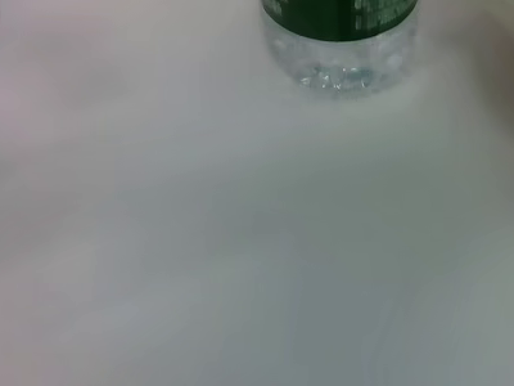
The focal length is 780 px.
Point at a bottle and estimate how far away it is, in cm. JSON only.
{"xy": [339, 10], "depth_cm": 26.4}
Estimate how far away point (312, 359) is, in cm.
24.0
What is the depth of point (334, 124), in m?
0.29
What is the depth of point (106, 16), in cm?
32.9
